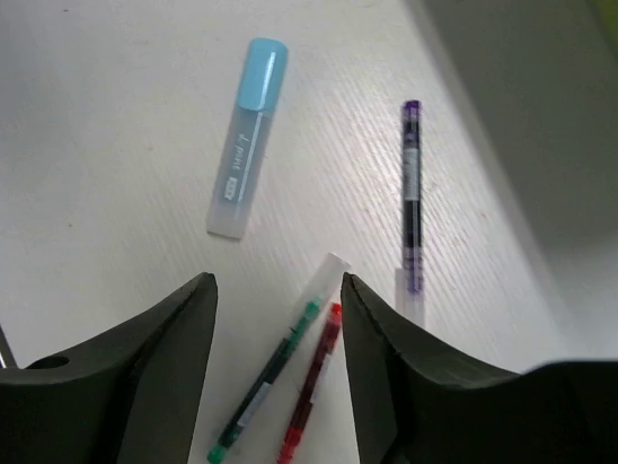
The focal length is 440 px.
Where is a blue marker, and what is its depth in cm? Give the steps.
Position in the image: (246, 140)
Edge pixels: (223, 236), (271, 39)
Span in pixels = √((271 − 223)² + (236 − 39)²) = 203 px
True span ≈ 11.8 cm
Depth = focal length × true span / span in pixels = 440 × 11.8 / 203 = 25.6 cm
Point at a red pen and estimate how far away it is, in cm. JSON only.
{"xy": [308, 400], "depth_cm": 25.4}
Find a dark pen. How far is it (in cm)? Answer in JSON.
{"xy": [412, 195], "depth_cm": 25.1}
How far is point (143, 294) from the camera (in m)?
0.269
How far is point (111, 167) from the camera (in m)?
0.273
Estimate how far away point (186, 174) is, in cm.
26.9
